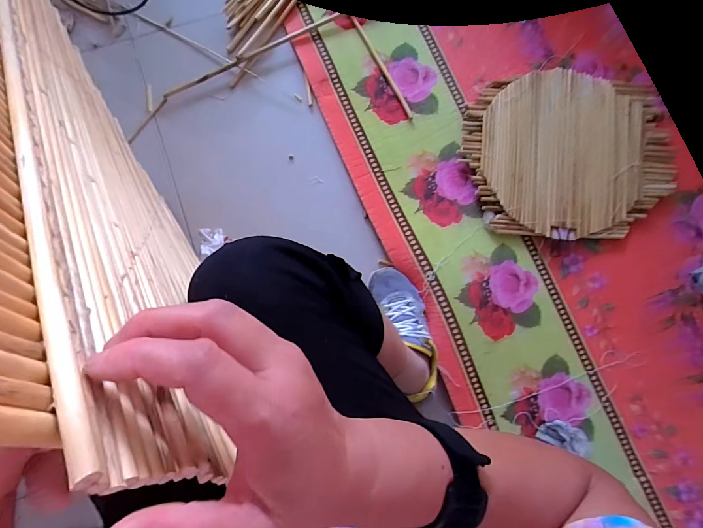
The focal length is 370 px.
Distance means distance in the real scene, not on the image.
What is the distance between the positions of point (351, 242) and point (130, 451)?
0.587 m

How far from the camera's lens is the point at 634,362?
0.645 m

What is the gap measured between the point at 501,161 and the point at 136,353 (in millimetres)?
701

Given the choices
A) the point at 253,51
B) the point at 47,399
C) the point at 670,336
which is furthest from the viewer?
the point at 253,51

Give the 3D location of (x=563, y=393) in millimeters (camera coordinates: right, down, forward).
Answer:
(378, 231, 650)

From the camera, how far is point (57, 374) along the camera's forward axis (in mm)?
126

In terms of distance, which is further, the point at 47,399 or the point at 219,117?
the point at 219,117

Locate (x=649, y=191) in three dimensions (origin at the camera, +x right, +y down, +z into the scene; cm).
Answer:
(56.2, -13.7, 68.8)

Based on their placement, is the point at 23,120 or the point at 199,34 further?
the point at 199,34

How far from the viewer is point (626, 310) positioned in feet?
2.350

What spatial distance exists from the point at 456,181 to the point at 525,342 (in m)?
0.325

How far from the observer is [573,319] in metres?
0.665

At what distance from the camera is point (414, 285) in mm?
671

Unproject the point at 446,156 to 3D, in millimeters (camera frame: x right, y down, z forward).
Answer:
(185, -210, 712)

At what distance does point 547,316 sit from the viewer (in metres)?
0.661

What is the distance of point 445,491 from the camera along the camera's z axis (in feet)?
0.708

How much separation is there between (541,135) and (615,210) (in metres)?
0.195

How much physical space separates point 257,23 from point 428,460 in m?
0.836

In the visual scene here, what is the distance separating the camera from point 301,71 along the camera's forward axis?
738 mm

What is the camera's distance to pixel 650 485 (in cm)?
64.2

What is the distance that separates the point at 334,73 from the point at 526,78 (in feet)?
1.252

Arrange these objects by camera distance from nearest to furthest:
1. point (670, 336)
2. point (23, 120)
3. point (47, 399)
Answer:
point (47, 399)
point (23, 120)
point (670, 336)
